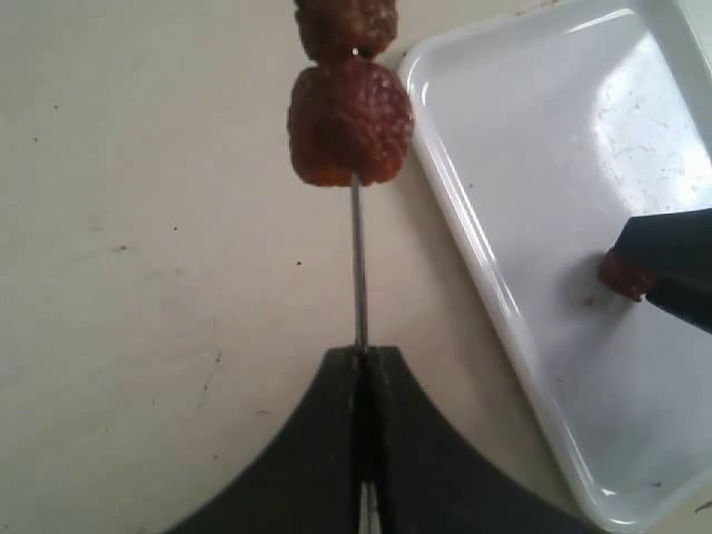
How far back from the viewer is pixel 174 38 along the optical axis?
0.25m

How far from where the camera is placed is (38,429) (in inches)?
8.25

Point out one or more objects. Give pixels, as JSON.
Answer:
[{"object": "skewer", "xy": [358, 268]}]

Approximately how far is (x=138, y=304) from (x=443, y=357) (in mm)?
138

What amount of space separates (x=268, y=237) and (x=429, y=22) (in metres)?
0.14

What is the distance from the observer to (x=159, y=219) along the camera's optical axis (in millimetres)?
233

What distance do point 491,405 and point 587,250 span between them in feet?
0.32

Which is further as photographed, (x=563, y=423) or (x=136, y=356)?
(x=563, y=423)

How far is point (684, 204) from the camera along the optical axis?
1.026 feet

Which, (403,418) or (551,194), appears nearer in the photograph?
(403,418)

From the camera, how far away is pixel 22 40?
0.23 meters

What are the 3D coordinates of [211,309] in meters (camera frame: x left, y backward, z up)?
(0.060, -0.233, -0.029)

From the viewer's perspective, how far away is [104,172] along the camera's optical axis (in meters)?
0.23

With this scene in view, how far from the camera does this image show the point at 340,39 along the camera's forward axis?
0.352ft

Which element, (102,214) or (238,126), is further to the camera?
(238,126)

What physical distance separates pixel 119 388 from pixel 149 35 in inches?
5.96

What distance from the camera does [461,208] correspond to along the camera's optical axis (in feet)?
0.89

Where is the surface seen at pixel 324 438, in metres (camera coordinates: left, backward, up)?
(0.004, -0.081, -0.029)
